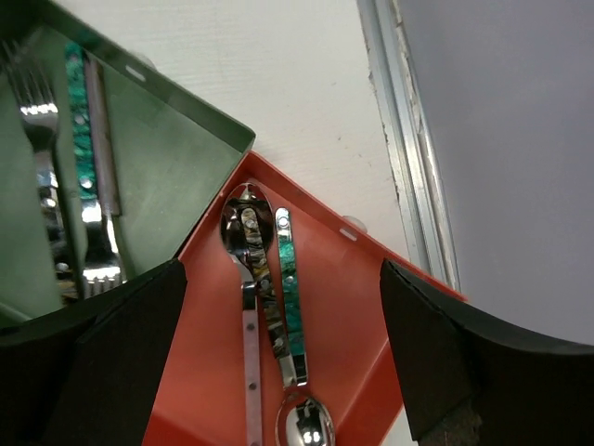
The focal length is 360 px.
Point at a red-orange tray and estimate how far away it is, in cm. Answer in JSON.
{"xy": [199, 409], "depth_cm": 27.7}
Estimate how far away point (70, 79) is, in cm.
26.0
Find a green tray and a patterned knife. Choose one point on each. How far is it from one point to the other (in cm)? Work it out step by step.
Green tray: at (178, 148), depth ~ 27.9 cm
Patterned knife: at (283, 217), depth ~ 28.6 cm
Difference across the image ~ 9.7 cm
Depth difference = 28.6 - 27.9 = 0.7 cm
Straight-line distance = sqrt(difference across the image**2 + depth difference**2) = sqrt(9.7**2 + 0.7**2) = 9.7 cm
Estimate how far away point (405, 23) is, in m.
0.34
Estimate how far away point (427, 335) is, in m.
0.10
